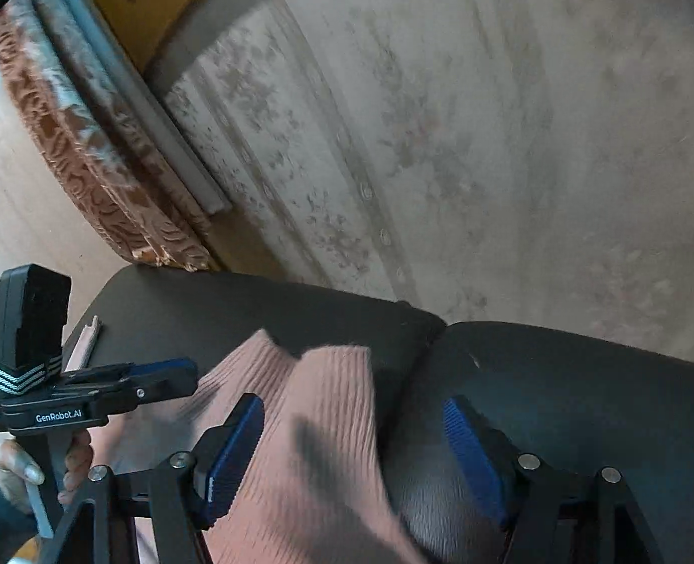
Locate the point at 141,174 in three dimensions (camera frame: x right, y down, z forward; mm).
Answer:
(-262, -143, 314)

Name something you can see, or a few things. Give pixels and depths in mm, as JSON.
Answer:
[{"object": "pink ribbed garment", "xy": [323, 445], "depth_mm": 136}]

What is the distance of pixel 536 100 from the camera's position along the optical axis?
0.156m

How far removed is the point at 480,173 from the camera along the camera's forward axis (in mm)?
228

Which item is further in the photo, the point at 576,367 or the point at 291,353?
the point at 291,353

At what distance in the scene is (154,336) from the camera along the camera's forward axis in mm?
324

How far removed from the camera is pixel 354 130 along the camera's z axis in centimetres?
26.2

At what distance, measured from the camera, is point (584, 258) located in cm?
21.6

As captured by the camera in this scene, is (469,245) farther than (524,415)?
Yes

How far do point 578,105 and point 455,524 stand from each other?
25.6 cm

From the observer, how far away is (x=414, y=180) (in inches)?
10.74

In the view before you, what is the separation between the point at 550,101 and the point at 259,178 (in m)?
0.343

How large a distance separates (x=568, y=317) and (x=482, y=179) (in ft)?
0.599

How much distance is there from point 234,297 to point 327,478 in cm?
22.3

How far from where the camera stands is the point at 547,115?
6.23 inches

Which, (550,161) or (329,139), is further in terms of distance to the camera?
(329,139)

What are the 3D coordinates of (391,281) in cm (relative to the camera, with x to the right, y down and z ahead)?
(6.1, -0.1, 41.8)

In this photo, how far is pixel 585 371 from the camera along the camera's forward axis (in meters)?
0.123
